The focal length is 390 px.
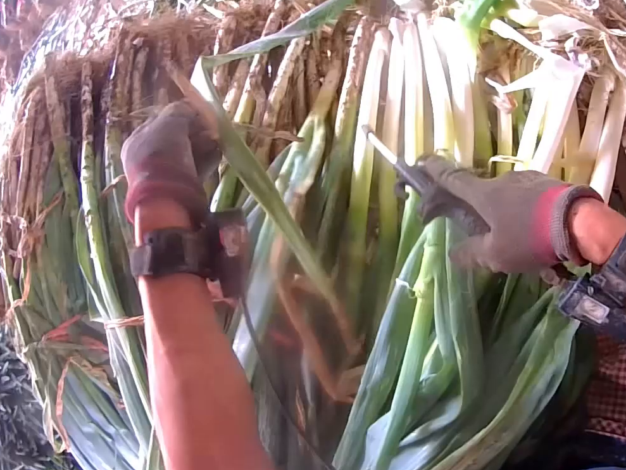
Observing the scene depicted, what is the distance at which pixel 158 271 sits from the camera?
0.26 m

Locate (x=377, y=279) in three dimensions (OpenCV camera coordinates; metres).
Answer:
(0.079, 0.055, 0.469)

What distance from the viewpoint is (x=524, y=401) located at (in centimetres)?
26.8

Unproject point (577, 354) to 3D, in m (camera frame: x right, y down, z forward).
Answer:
(0.295, 0.136, 0.348)

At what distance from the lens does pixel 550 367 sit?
0.903 ft

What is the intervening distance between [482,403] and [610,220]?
20.0cm

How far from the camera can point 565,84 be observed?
0.35 metres

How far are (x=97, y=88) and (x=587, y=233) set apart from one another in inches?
30.82

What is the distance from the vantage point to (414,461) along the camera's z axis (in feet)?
1.02

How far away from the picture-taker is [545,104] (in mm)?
377

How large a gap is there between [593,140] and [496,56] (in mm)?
170

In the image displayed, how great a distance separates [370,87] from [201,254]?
1.132 feet

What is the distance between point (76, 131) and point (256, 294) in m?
0.50

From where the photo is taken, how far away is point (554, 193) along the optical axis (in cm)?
23.8

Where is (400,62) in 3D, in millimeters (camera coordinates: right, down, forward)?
(116, -244, 498)

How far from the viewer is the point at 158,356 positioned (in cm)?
24.7

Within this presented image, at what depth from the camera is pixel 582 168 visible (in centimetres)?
37.3

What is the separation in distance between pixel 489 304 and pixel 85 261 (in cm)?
52.2
